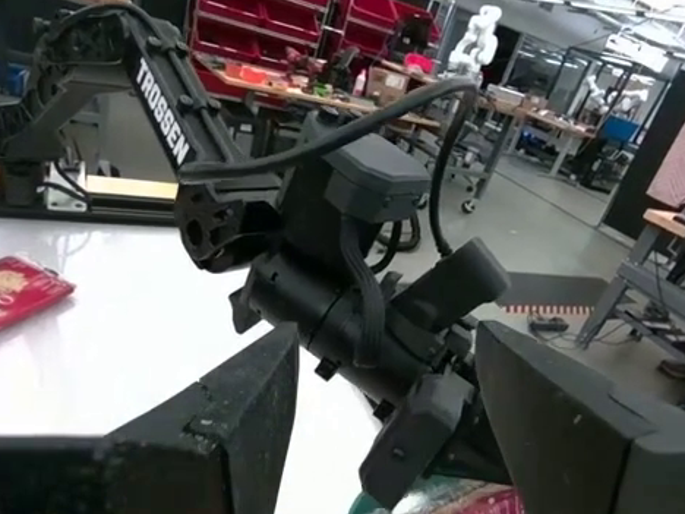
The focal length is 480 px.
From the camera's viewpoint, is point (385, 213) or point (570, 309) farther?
point (570, 309)

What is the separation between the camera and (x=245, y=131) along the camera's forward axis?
115.99 inches

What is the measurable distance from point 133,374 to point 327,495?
0.719 feet

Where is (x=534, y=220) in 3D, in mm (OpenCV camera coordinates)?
(1738, -329, 4286)

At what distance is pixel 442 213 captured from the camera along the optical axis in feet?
12.25

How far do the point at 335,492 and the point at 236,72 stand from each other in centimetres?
289.6

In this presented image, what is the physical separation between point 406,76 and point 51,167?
3.28m

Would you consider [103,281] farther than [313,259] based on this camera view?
Yes

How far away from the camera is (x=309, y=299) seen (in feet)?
0.85

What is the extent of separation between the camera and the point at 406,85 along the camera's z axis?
3.60 metres

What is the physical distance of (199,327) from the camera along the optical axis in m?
0.55

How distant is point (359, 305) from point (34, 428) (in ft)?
1.02

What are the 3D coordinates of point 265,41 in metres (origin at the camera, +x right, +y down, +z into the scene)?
(-0.587, -1.645, 3.629)

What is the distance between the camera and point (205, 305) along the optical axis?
1.939 feet

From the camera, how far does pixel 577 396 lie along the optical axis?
0.07 metres

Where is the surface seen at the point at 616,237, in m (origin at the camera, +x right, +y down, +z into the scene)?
(2.648, -0.183, 4.566)

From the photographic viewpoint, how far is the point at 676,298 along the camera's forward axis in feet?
6.77

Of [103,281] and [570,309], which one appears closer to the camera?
[103,281]

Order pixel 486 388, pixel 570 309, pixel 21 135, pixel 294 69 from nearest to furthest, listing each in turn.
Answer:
pixel 486 388 < pixel 21 135 < pixel 570 309 < pixel 294 69

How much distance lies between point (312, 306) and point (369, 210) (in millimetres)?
63

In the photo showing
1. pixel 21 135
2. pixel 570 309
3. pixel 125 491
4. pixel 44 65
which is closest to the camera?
pixel 125 491

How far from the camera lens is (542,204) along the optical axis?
4885 mm

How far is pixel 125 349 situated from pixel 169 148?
256mm
